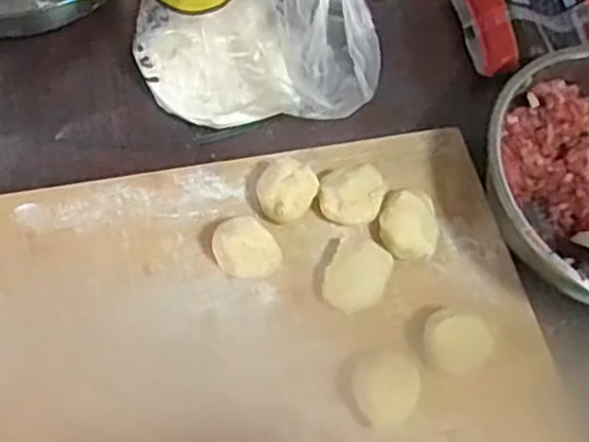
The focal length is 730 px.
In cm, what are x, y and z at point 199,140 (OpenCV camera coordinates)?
(-8.1, -6.9, 61.8)

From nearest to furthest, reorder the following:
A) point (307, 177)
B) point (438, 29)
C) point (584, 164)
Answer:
1. point (307, 177)
2. point (584, 164)
3. point (438, 29)

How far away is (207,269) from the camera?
1.829 feet

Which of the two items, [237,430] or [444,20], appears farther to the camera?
[444,20]

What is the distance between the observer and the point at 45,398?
0.50m

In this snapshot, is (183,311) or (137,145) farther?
(137,145)

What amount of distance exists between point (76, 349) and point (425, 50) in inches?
16.49

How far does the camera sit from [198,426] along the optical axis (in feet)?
1.73

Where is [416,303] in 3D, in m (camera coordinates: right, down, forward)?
(0.092, 0.062, 0.586)

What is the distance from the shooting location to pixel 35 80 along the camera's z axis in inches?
23.81

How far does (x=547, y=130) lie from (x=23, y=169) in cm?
43.2

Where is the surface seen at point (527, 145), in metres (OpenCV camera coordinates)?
(0.190, -0.064, 0.637)

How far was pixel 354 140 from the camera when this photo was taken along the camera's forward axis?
0.64m

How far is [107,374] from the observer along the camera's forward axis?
518 mm

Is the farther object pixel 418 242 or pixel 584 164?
pixel 584 164

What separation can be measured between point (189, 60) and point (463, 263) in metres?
0.27

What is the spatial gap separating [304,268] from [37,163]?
0.23 metres

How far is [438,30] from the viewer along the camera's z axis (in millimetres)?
710

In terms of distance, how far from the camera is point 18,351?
50.7 centimetres

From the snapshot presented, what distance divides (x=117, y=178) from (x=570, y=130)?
374mm

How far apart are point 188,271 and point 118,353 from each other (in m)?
0.08

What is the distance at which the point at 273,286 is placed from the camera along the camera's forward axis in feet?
1.84

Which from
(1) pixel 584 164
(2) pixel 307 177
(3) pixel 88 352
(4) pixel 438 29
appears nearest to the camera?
(3) pixel 88 352
